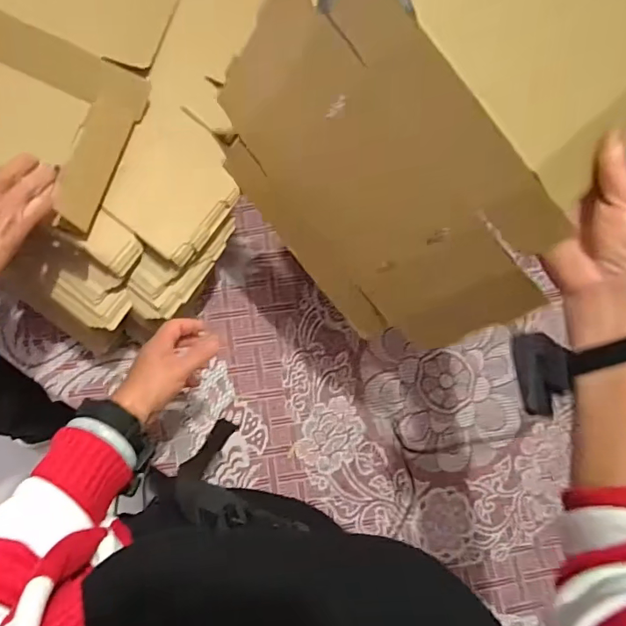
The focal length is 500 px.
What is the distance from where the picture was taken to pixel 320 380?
745mm

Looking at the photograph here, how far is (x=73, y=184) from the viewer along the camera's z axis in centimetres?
48.6

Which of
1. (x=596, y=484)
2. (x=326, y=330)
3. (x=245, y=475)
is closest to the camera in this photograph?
(x=596, y=484)

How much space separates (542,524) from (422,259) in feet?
1.631

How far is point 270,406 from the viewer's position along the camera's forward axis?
0.717 meters

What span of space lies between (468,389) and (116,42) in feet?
2.153

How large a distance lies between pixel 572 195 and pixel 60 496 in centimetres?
47.9

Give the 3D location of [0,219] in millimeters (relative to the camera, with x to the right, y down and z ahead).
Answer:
(-274, -80, 404)

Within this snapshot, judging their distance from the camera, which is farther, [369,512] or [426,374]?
[426,374]

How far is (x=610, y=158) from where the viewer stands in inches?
17.55

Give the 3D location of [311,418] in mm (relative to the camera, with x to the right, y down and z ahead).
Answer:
(-8, 159, 728)

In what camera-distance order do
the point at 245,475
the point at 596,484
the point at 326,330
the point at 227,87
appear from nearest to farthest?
the point at 596,484
the point at 227,87
the point at 245,475
the point at 326,330

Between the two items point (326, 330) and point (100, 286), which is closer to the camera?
point (100, 286)

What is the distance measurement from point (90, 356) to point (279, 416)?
0.286m

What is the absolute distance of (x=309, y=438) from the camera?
2.361 feet

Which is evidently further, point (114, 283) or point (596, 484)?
point (114, 283)

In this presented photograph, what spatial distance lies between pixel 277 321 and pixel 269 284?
57 millimetres

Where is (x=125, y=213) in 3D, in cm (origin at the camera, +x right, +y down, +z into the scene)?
(-21.0, -10.7, 53.7)

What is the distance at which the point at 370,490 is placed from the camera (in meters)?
0.723

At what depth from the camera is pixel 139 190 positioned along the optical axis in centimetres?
55.1

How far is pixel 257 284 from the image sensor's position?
75.3cm

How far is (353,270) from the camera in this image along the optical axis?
0.553m

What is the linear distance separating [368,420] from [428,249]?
334mm
